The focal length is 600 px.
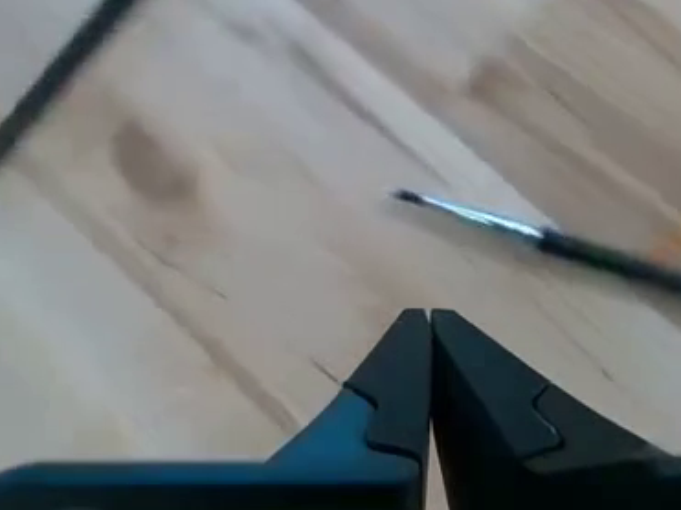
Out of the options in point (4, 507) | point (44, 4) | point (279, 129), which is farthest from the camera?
point (44, 4)

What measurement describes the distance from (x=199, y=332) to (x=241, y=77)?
2.96 inches

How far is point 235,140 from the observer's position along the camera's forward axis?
0.560 ft

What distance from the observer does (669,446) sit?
141mm

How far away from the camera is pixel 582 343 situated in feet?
0.48

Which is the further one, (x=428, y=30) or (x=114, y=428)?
(x=114, y=428)

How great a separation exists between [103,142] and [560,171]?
134mm

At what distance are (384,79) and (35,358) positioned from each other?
14.2cm

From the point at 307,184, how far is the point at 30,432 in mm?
125

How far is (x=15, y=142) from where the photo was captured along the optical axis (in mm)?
195

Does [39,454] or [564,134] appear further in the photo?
[39,454]

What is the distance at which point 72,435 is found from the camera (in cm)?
19.7

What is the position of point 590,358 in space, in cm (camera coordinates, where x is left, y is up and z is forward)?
(-6.2, -2.6, 14.5)

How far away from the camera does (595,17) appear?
0.452 ft

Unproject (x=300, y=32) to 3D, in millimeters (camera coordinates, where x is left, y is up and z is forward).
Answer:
(11, 62, 162)

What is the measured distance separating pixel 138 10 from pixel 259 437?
131mm

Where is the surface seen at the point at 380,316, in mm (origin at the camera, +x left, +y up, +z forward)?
(-11, -16, 161)

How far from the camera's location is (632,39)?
135 millimetres

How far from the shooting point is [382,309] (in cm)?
16.1

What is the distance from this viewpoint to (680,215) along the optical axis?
135 mm

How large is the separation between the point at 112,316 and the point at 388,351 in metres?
0.13

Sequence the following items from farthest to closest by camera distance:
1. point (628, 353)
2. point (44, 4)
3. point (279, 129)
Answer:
1. point (44, 4)
2. point (279, 129)
3. point (628, 353)

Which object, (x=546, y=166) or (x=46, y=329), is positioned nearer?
(x=546, y=166)
